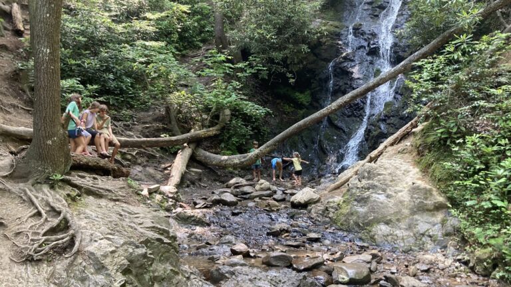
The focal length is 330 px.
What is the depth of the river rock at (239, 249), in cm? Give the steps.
Opposite edges: (230, 248), (249, 250)
Physical span ≈ 37.1 cm
Span in the image = √((249 − 230)² + (250 − 248)²) = 19 px
Depth = focal length × physical span / span in the image = 330 × 37.1 / 19 = 644.4 cm
